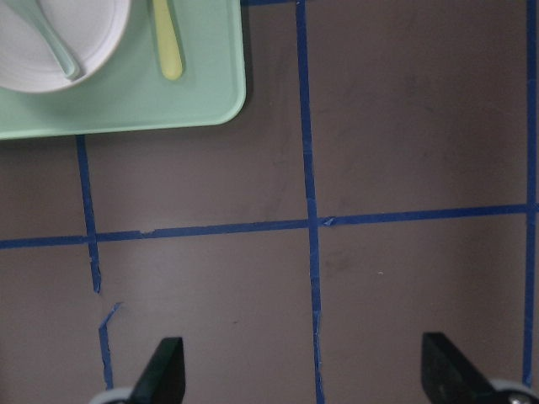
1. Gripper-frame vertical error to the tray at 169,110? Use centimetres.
13 centimetres up
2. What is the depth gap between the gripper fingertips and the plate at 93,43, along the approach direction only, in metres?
0.25 metres
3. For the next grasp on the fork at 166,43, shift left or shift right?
Left
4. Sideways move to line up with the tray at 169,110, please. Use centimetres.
12 centimetres to the left
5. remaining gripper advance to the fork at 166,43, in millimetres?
254 millimetres
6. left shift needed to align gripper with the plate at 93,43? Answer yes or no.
Yes
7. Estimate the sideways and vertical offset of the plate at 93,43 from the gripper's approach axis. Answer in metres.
0.19 metres to the left, 0.19 metres up
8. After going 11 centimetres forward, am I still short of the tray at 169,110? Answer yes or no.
Yes
